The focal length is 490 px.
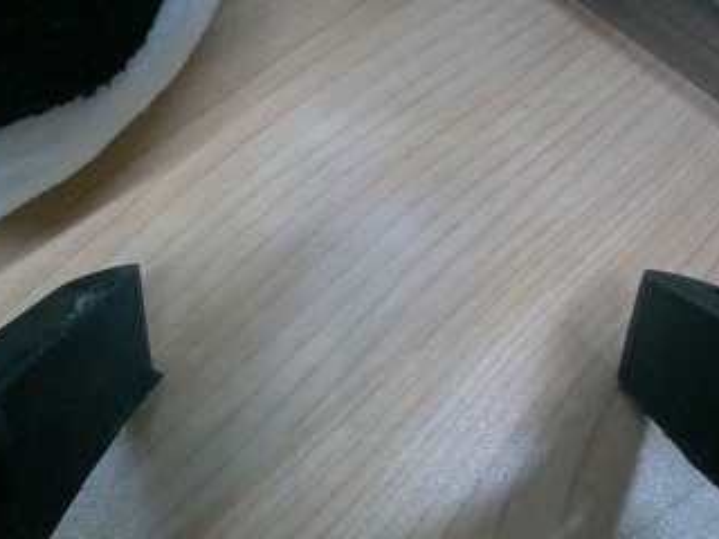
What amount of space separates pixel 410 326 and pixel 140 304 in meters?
0.051

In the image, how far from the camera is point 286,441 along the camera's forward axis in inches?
3.54

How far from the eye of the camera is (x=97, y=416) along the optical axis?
0.069 meters

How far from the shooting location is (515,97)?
0.128 meters

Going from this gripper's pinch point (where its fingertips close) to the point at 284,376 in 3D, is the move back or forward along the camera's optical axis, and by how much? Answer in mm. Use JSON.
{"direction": "back", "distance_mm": 19}

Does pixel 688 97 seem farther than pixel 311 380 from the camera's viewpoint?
Yes

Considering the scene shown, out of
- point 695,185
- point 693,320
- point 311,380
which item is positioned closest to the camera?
point 693,320

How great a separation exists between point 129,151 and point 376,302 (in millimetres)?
71

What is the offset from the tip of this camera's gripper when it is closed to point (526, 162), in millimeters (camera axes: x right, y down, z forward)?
(35, -33, 5)

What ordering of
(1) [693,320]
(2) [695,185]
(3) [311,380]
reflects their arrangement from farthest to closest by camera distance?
(2) [695,185], (3) [311,380], (1) [693,320]

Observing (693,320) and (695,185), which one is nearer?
(693,320)

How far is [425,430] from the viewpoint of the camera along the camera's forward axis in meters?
0.092

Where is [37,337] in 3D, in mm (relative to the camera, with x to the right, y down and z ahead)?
(-41, 9, 59)

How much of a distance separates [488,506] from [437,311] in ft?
0.122

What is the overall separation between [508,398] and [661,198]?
63 mm

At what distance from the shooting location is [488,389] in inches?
3.77

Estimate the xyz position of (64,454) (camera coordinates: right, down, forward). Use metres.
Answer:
(-0.039, 0.024, 0.062)

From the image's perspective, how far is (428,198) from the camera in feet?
0.373

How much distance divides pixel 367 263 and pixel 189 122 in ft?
0.193

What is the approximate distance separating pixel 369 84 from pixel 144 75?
2.46 inches

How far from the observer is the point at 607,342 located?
0.331ft

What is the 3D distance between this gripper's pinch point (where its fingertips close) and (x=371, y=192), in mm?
26

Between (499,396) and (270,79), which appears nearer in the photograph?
(499,396)

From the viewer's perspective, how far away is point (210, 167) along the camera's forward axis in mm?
115

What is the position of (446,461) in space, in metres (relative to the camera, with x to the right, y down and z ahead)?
(0.016, 0.035, 0.090)

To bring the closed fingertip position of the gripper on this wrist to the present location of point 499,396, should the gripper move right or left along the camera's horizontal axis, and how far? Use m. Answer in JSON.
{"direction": "right", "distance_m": 0.022}

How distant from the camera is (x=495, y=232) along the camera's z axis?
11.1 cm
